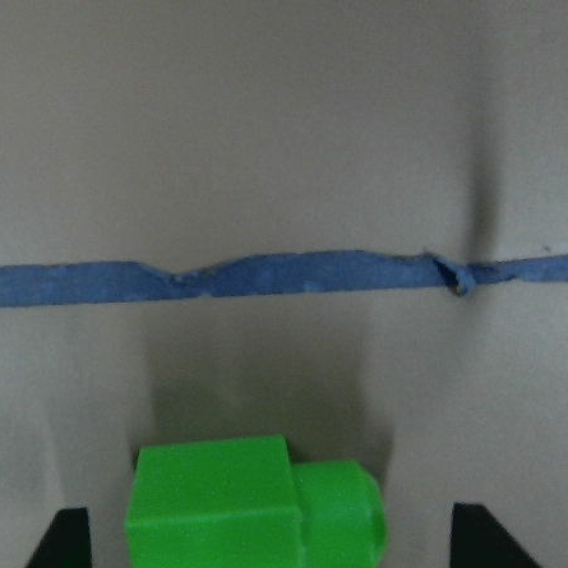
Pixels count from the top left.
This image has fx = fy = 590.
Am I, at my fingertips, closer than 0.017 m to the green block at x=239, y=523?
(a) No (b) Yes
(a) No
